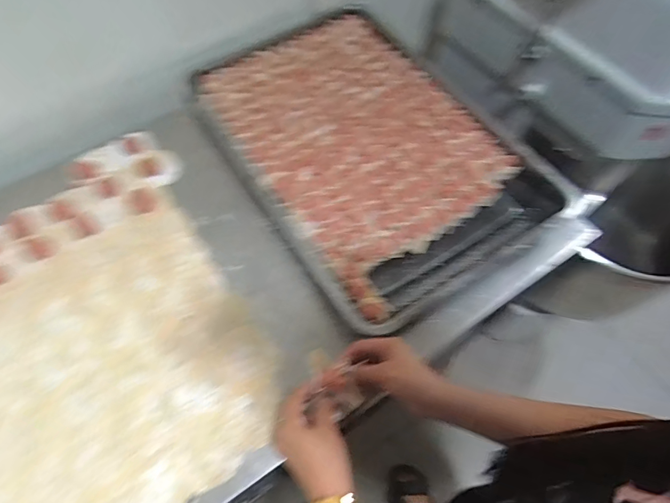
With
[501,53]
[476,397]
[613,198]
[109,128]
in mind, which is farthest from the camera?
[613,198]

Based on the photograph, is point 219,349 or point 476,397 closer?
point 476,397

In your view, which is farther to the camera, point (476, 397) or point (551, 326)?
point (551, 326)

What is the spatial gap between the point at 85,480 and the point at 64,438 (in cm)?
5.9

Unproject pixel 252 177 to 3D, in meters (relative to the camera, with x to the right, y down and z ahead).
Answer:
(-0.129, -0.115, 0.648)

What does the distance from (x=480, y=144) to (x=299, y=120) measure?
0.296 metres

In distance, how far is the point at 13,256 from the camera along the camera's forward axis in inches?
23.39

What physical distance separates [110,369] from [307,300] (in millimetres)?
273

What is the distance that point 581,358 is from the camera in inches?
57.70

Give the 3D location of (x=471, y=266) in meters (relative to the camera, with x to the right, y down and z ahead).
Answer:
(0.195, 0.023, 0.606)

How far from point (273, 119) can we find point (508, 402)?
21.55 inches

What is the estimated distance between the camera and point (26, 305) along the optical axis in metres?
0.565

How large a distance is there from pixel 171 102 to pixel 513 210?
0.604 m

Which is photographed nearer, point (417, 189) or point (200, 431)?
point (200, 431)

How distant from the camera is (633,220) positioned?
104.4 cm

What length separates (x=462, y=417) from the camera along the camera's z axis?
444 millimetres

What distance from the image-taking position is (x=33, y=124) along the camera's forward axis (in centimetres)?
73.3

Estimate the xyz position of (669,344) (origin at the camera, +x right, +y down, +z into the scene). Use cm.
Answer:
(105.8, 29.7, 136.1)

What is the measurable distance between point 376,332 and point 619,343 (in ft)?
4.163

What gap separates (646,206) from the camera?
0.997m

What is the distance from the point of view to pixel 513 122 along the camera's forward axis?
85.1 cm

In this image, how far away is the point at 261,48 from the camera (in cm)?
79.2

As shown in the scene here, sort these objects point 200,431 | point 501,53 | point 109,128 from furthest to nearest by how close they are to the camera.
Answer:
point 501,53 > point 109,128 > point 200,431
